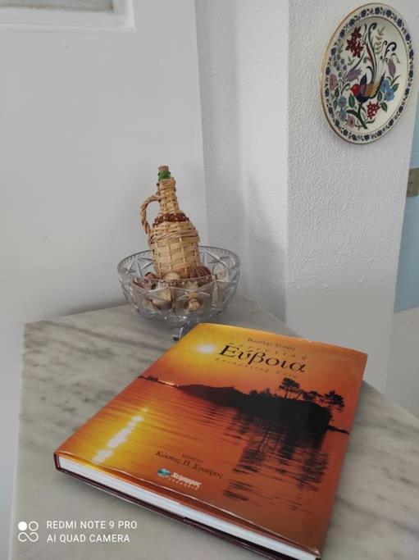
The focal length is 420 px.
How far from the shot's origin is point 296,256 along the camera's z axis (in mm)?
810

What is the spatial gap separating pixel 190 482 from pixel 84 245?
56 cm

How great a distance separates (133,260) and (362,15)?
0.58 metres

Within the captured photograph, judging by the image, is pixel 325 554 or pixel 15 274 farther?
pixel 15 274

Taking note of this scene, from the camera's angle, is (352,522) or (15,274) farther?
(15,274)

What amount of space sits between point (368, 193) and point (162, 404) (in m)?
0.62

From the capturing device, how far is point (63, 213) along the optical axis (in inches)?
30.7

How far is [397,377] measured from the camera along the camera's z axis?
4.17ft

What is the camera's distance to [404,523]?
0.35m

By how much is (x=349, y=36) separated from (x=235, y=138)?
26 centimetres

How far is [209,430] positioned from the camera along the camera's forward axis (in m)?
0.41

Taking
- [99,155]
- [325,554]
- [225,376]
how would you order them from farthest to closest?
[99,155] > [225,376] > [325,554]

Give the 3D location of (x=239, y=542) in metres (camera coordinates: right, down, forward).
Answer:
(0.02, 0.21, 0.33)

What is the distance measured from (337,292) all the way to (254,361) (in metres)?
0.42

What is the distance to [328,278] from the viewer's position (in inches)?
34.1

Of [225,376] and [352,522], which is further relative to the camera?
[225,376]

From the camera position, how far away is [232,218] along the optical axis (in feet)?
2.98

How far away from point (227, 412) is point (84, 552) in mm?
175

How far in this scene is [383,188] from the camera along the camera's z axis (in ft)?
2.84

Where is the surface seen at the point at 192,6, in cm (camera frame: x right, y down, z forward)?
(-3, -49, 76)

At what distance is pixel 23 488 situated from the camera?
39 cm

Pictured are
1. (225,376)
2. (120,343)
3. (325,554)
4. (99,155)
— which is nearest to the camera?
(325,554)

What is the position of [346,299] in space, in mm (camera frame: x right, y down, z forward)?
(292, 42, 904)
